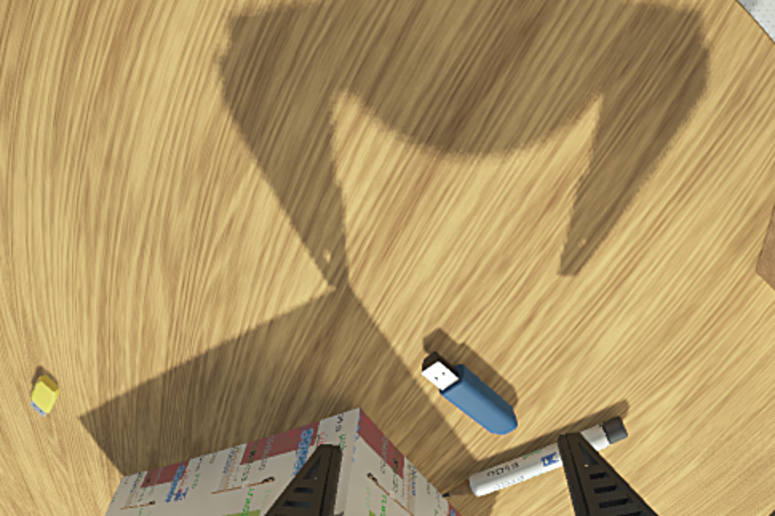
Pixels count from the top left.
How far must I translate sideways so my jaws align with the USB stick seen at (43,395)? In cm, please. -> Something like 22.7 centimeters left.
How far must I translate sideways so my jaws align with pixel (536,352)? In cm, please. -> Something like 3.5 centimeters right.
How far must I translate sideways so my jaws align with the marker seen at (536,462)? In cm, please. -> Something like 4.2 centimeters right.
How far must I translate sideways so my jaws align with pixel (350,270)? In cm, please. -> Something like 3.2 centimeters left.
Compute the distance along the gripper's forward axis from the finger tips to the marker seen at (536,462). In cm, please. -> The marker seen at (536,462): 3.1 centimeters.
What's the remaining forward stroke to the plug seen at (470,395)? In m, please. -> 0.029 meters or so.
